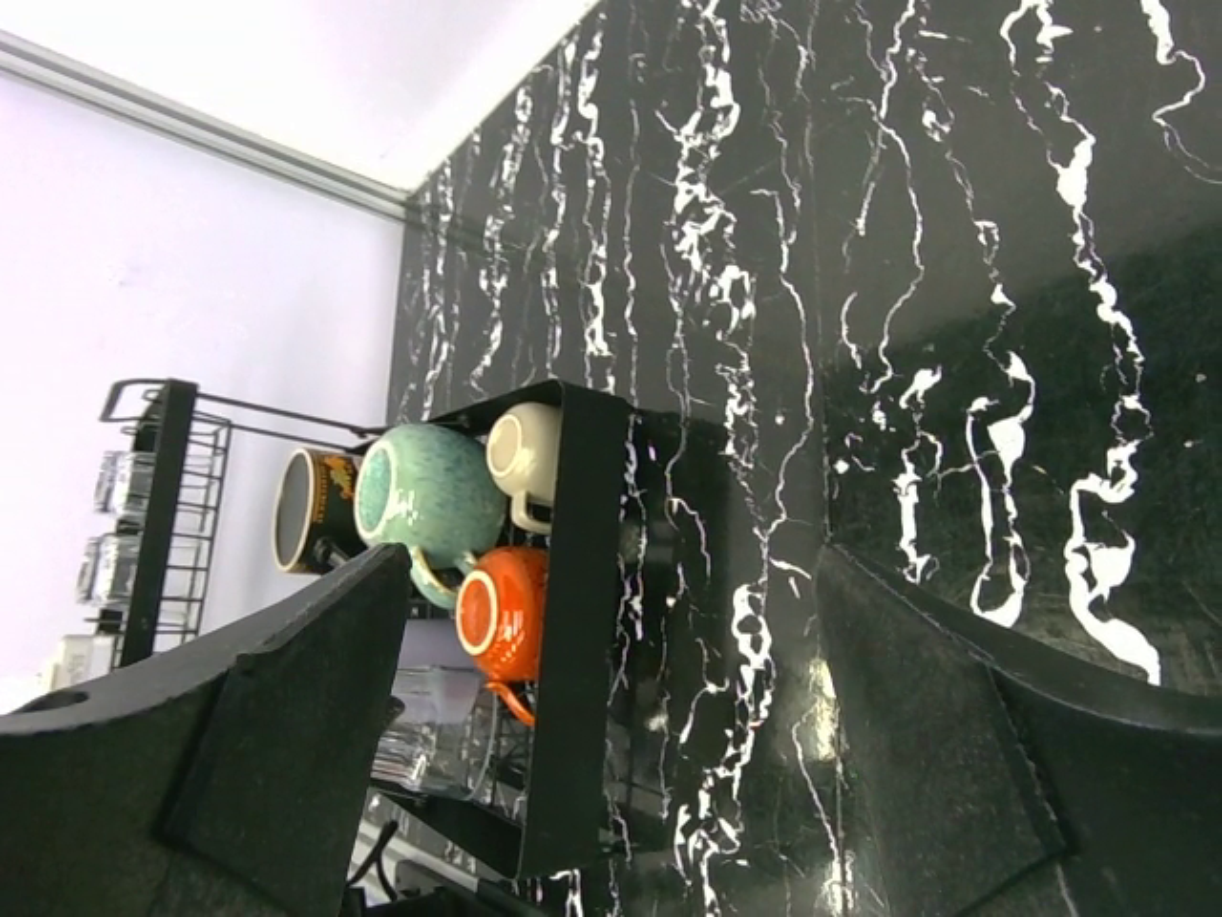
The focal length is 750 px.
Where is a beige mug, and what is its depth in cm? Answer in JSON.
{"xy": [524, 438], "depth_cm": 45.3}
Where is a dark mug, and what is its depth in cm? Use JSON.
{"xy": [316, 535], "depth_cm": 56.4}
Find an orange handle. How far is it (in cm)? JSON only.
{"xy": [499, 688], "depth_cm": 44.1}
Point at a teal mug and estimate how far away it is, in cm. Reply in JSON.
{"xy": [430, 497], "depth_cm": 51.1}
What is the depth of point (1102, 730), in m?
0.061
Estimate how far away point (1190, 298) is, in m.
0.263
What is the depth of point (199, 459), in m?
0.775
